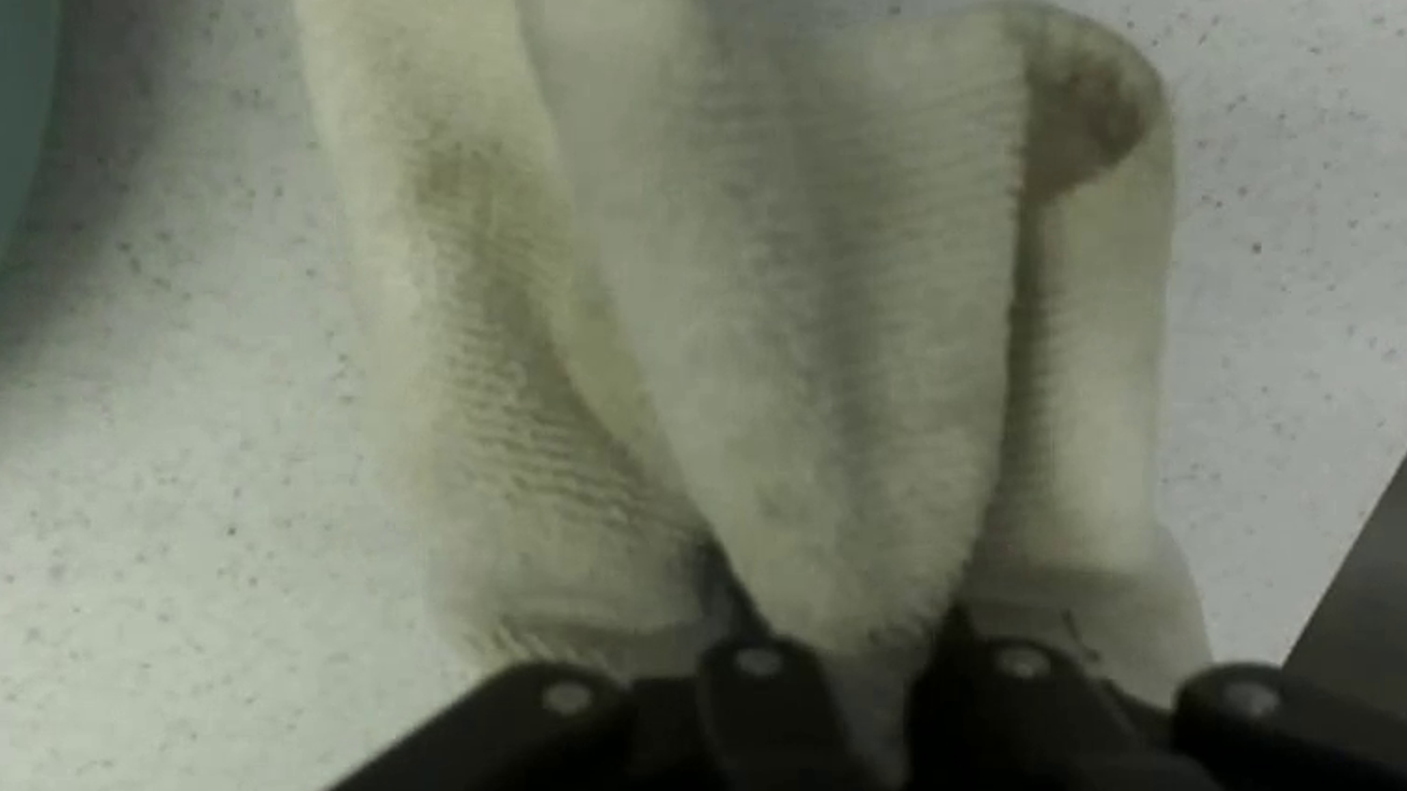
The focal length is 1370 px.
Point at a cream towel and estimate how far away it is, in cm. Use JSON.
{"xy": [764, 260], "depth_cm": 13.2}
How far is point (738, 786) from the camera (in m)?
0.101
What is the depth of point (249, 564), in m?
0.296
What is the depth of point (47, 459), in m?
0.274
